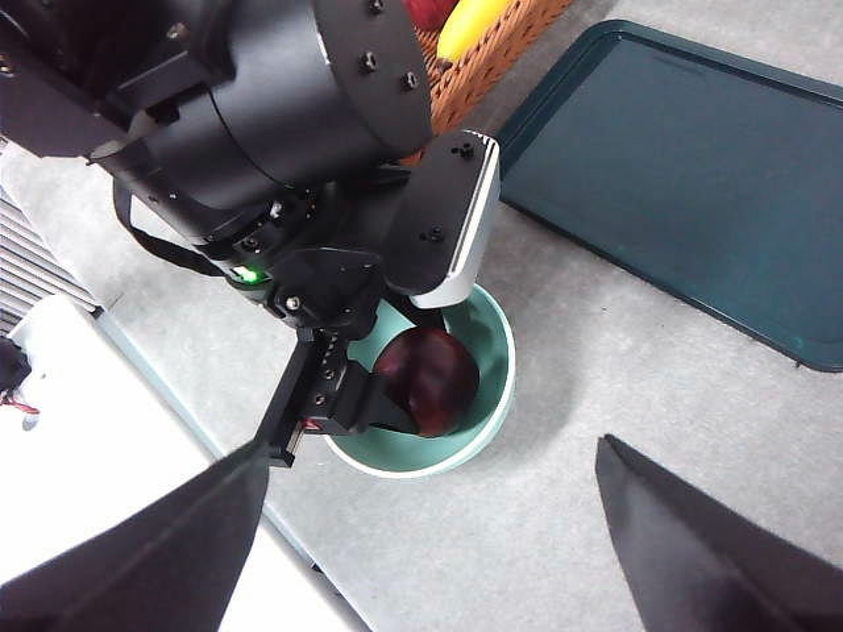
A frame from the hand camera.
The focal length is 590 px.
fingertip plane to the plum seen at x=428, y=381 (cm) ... 16
